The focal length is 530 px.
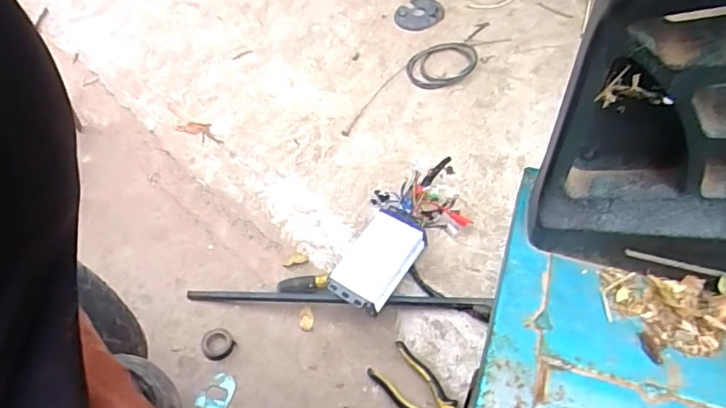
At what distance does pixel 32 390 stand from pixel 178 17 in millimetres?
1410

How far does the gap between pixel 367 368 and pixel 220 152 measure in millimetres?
586

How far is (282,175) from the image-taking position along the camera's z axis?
1.058m

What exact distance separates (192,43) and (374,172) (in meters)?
0.678

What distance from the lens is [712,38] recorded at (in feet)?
0.555

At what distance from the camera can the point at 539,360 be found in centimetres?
19.7

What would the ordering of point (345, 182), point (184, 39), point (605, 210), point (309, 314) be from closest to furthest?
point (605, 210)
point (309, 314)
point (345, 182)
point (184, 39)

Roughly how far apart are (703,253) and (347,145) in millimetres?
884

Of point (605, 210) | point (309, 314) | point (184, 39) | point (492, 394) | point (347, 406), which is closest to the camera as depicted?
point (492, 394)

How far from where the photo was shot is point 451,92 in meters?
1.099

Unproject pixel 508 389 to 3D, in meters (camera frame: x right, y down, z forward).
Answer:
(0.052, 0.066, 0.189)

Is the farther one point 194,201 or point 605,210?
point 194,201

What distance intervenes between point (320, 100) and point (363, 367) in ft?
1.983

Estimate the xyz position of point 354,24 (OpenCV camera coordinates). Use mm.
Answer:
(-21, -430, 1270)

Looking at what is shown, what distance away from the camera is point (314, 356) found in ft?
2.775

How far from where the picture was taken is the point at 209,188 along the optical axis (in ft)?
3.616

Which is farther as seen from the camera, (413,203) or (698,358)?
(413,203)

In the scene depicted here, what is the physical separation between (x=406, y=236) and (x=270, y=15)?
78.7 centimetres

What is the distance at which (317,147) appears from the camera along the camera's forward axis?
1074mm

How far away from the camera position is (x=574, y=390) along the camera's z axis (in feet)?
0.623

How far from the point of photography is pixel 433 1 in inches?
50.09

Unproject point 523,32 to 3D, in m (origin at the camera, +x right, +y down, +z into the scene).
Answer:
(0.355, -0.380, 1.177)

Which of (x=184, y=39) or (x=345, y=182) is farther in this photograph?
(x=184, y=39)
